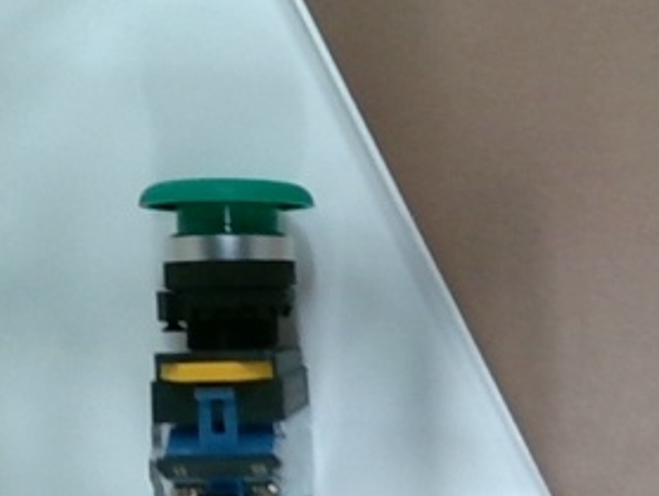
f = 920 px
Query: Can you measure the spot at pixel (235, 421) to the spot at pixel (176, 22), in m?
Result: 0.102 meters
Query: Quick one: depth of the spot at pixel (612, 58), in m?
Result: 0.300 meters
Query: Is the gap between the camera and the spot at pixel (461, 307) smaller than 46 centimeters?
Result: yes
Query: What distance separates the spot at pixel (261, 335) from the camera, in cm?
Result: 21.2 centimeters
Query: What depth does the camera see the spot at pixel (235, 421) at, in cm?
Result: 20.4 centimeters
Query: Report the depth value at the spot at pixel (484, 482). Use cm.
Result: 22.5 centimeters
